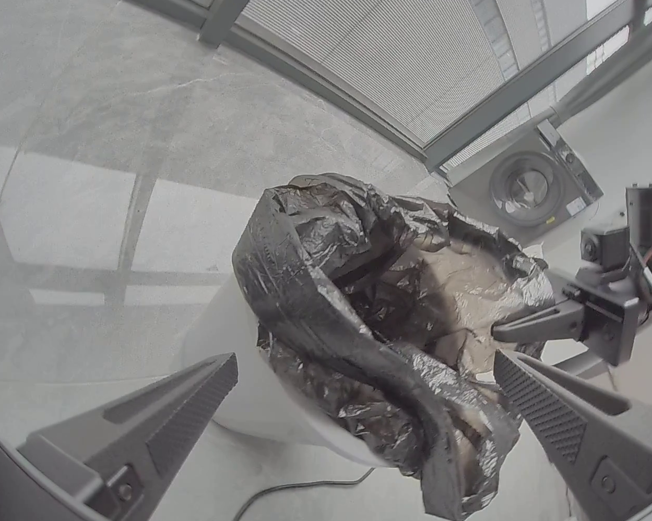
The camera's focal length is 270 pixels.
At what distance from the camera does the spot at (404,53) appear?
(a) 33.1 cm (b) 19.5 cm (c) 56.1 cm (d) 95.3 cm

d

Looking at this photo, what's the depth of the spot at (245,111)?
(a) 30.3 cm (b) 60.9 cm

b

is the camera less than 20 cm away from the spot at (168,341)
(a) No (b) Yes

a

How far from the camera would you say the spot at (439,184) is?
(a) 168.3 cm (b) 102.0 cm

a

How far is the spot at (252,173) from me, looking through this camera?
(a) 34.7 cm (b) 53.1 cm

b

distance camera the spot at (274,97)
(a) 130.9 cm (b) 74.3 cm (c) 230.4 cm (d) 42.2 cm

b

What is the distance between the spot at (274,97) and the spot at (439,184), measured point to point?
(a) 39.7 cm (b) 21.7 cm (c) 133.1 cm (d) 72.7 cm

c

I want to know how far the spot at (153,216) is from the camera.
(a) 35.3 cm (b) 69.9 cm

a

